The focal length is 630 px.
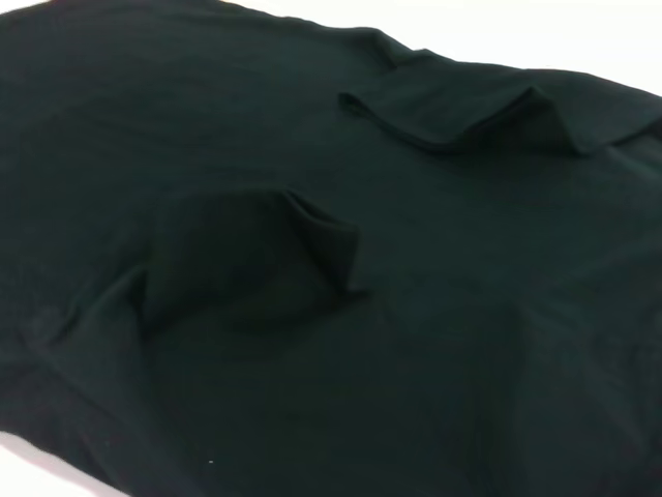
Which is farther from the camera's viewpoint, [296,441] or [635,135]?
[635,135]

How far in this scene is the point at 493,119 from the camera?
1.409 feet

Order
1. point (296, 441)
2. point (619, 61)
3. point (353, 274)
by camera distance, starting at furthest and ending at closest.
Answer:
point (619, 61) > point (353, 274) > point (296, 441)

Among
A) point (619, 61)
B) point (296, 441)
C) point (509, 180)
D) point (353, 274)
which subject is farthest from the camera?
point (619, 61)

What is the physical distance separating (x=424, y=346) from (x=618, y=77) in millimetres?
372

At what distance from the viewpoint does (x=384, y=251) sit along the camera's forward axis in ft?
1.114

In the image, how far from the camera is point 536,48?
58.6 cm

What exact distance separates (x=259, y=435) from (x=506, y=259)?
163mm

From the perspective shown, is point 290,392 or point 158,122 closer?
point 290,392

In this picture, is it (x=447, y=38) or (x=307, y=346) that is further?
(x=447, y=38)

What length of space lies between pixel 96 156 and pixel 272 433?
25.4cm

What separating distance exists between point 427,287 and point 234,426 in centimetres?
12.0

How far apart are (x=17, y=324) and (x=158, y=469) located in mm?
108

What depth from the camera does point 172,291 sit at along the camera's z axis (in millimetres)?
306

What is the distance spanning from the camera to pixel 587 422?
25.6 centimetres

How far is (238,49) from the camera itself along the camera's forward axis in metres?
0.575

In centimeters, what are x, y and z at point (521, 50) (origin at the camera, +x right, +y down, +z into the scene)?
(18.1, -18.5, 58.1)

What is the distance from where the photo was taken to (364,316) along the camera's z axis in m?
0.299

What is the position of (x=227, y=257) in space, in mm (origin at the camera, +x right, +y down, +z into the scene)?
(-49, 3, 318)

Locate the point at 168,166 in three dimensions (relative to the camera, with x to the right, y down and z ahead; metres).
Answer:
(-0.101, -0.056, 0.412)

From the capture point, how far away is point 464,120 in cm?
43.8

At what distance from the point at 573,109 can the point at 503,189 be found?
0.101 metres

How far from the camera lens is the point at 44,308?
0.306 meters
